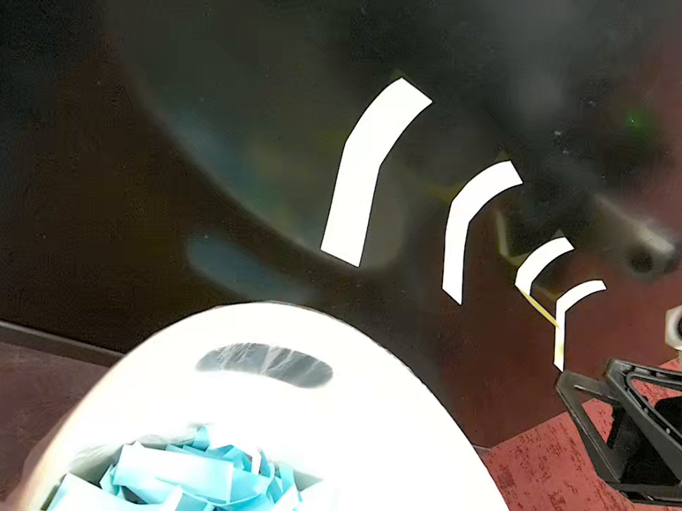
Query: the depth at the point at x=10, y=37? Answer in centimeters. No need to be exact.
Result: 15cm
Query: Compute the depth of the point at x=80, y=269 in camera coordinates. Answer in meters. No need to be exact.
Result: 0.22m
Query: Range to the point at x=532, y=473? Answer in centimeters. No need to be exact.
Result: 82cm
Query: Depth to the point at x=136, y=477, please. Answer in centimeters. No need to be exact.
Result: 25cm
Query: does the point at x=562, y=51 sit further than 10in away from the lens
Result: nope
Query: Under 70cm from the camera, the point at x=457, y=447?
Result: yep
